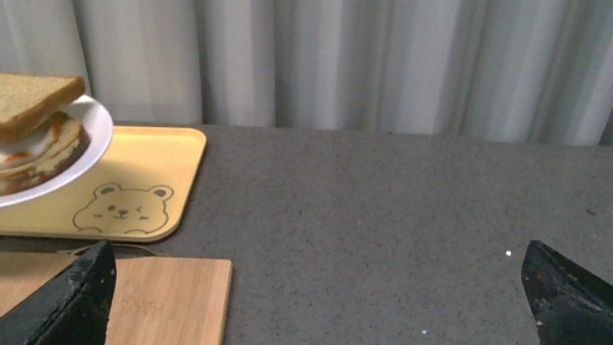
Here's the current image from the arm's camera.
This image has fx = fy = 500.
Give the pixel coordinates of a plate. (x=97, y=133)
